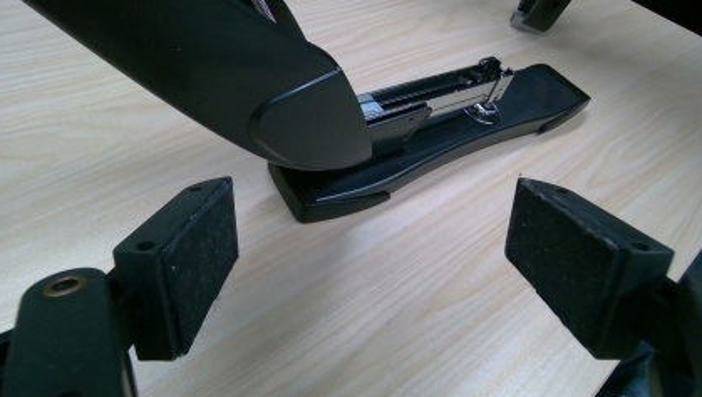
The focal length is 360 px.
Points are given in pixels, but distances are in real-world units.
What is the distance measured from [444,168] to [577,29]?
0.901 ft

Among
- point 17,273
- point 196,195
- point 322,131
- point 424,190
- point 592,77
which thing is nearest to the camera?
point 196,195

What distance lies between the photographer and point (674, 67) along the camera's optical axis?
0.346 meters

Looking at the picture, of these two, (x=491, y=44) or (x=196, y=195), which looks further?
(x=491, y=44)

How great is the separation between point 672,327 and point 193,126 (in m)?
0.213

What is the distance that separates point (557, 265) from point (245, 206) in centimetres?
13.7

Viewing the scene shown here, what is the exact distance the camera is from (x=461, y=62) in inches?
11.44

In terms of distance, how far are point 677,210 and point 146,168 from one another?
31.2 cm

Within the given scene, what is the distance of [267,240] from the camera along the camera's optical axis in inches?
6.67

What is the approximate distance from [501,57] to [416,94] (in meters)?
0.165

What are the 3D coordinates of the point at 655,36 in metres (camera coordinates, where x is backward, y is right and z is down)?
(-0.384, 0.323, -0.173)

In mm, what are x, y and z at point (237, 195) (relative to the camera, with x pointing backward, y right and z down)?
(-182, -57, -2)

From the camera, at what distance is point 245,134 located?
0.102m

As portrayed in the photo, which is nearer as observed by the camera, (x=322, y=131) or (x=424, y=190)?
(x=322, y=131)

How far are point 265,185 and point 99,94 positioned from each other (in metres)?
0.116

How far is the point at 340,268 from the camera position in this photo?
167 mm

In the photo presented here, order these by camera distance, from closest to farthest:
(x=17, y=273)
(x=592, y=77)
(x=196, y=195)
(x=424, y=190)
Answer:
(x=196, y=195)
(x=17, y=273)
(x=424, y=190)
(x=592, y=77)

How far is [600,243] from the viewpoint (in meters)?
0.073

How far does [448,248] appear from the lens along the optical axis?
182 millimetres

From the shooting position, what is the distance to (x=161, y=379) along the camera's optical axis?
0.129m

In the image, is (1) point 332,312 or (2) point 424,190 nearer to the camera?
(1) point 332,312

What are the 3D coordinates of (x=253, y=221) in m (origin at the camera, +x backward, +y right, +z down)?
(-0.174, -0.047, 0.011)

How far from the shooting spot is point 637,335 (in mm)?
73
